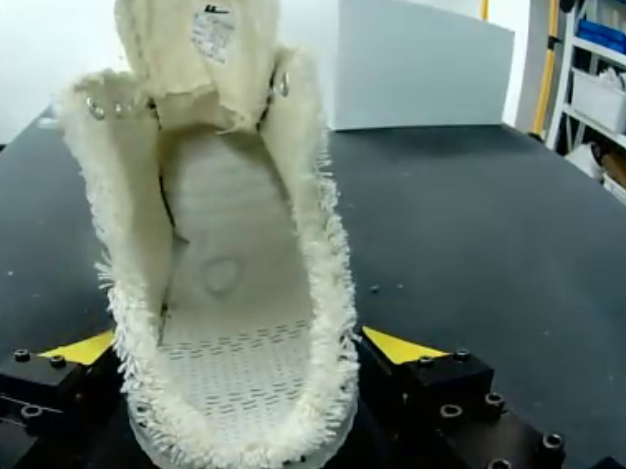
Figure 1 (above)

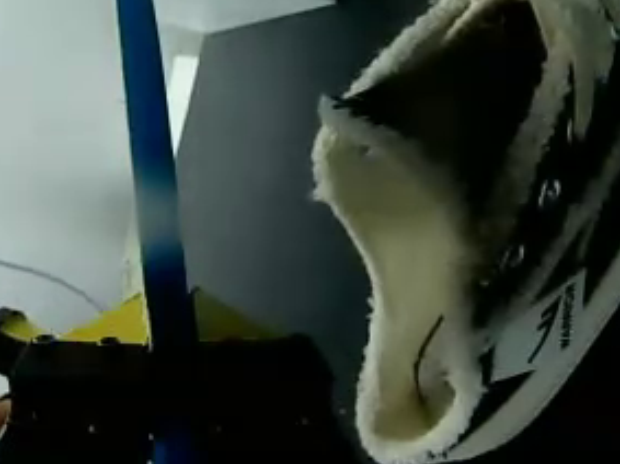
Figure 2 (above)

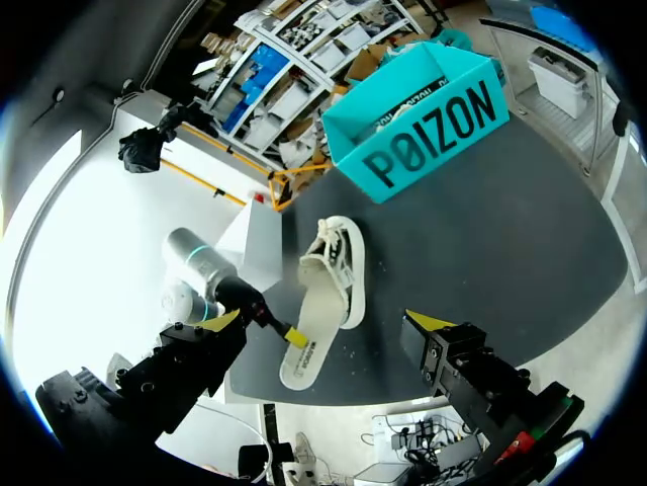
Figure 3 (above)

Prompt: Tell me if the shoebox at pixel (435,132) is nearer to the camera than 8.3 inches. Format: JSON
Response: {"answer": false}

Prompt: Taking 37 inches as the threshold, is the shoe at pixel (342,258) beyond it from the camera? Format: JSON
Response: {"answer": false}

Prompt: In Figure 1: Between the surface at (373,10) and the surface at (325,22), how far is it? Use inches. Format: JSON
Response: {"answer_in": 2.0}

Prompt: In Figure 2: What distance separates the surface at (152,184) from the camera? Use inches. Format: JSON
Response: {"answer_in": 3.6}

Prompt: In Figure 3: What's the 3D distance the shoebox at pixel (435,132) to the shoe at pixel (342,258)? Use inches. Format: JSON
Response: {"answer_in": 12.2}

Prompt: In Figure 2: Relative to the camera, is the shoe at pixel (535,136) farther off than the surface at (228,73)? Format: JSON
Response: {"answer": false}

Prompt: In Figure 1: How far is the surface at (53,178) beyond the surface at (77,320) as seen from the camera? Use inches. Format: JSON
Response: {"answer_in": 4.1}

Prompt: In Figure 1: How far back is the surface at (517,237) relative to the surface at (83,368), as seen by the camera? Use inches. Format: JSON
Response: {"answer_in": 5.7}

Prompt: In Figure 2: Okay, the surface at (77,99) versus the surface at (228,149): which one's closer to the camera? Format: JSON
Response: {"answer": "surface at (228,149)"}

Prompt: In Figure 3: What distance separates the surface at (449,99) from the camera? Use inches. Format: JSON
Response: {"answer_in": 10.5}

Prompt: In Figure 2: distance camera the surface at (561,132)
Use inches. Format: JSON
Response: {"answer_in": 3.9}

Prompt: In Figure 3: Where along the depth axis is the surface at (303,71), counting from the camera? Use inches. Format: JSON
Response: {"answer_in": 66.4}

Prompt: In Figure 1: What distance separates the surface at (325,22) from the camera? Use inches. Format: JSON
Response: {"answer_in": 11.8}

